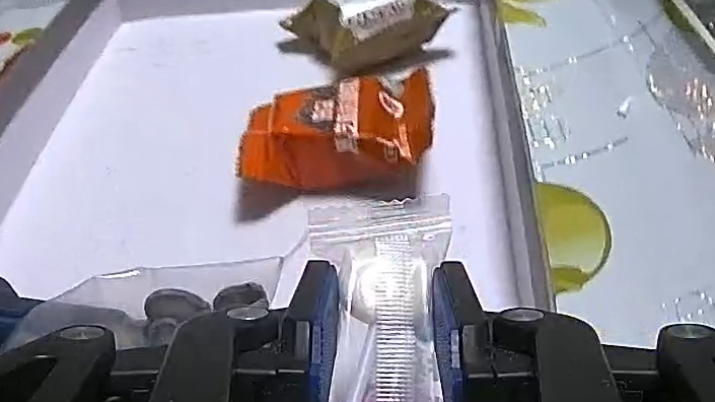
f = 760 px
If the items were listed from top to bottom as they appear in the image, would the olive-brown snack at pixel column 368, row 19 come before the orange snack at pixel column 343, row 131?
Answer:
Yes.
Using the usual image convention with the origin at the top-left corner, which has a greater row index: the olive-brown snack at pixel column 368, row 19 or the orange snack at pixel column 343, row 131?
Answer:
The orange snack.
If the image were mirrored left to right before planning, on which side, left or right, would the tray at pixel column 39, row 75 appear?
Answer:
Right.
